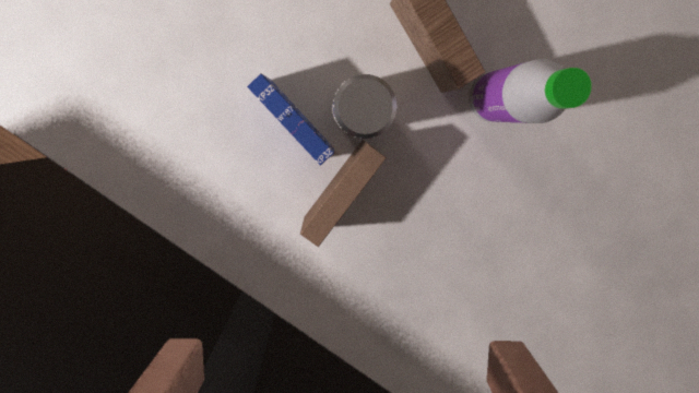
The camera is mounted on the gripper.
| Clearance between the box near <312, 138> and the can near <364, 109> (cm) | 2.1 centimetres |
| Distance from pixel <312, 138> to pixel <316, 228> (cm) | 8.7 centimetres |
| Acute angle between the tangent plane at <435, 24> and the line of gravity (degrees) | 90 degrees |
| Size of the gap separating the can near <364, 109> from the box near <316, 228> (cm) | 0.8 centimetres |
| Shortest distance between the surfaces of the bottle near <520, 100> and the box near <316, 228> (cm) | 11.4 centimetres |
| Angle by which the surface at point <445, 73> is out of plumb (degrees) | 1 degree |
